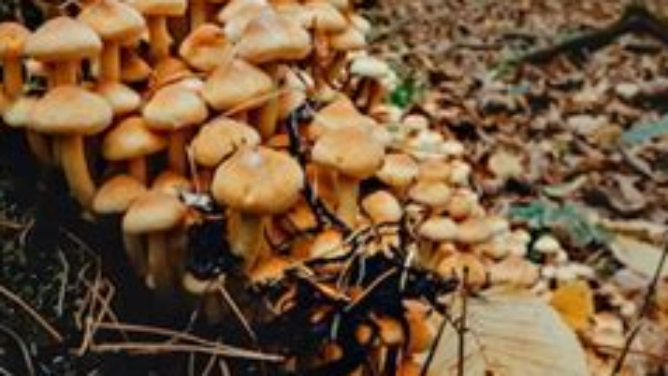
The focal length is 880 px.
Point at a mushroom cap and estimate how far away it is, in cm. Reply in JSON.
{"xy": [259, 180], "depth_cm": 35.8}
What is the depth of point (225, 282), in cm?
38.0
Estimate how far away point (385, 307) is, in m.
0.374
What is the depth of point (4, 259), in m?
0.365
